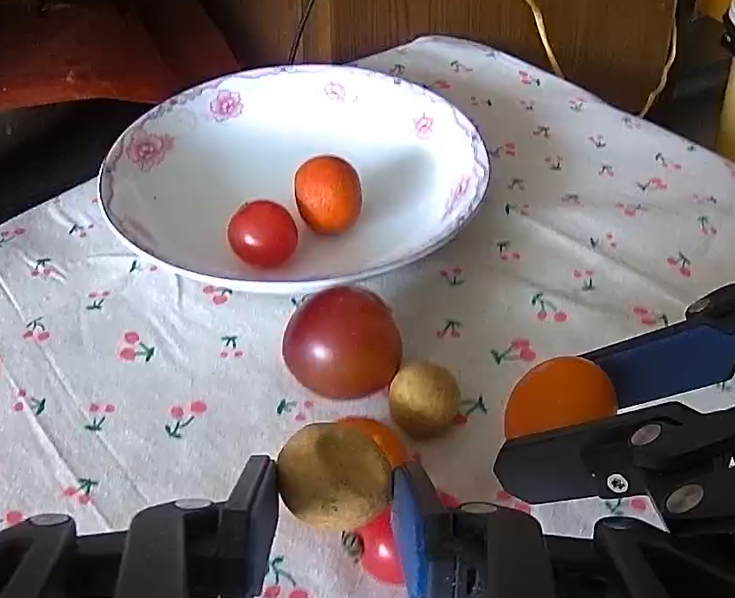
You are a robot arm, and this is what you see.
Input: Distance of the point at (390, 546) relative to the point at (209, 245)? (in mm)
Output: 169 millimetres
Input: depth check: the point at (110, 140) vs the point at (326, 168), which is farther
Output: the point at (110, 140)
Input: Report the depth value at the point at (247, 563). (in mm)
Output: 102 millimetres
Input: What's the distance between the point at (497, 119) and the point at (247, 563)? (in mm)
Output: 343 millimetres
Input: From where this photo was taken, how far away is the point at (497, 119)? (in mm)
Output: 392 millimetres
Input: Find the depth of the point at (390, 546). (in mm)
Output: 177 millimetres
Input: Please tell me the depth of the point at (209, 245) as seen from the camera. (in mm)
Output: 293 millimetres
Input: What depth does the camera see the point at (164, 112) at? (in mm)
Output: 336 millimetres
